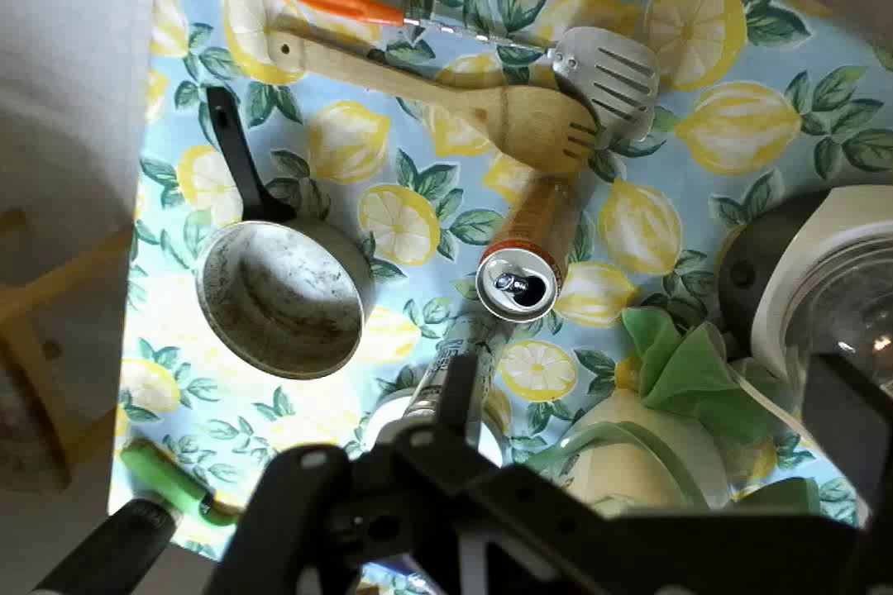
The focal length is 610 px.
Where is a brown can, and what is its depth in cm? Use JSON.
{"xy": [522, 269], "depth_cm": 38.8}
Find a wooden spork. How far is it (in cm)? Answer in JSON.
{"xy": [533, 121], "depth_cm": 48.7}
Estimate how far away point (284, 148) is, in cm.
53.9
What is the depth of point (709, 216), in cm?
50.8
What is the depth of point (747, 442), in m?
0.58
